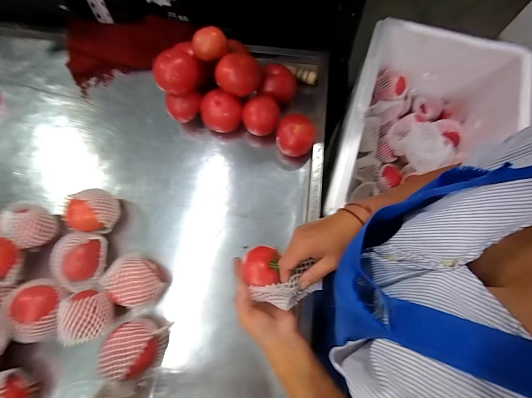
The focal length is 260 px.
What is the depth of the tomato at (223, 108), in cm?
55.1
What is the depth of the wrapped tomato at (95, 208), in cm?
50.2
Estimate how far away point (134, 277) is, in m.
0.433
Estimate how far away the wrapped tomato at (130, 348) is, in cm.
43.7
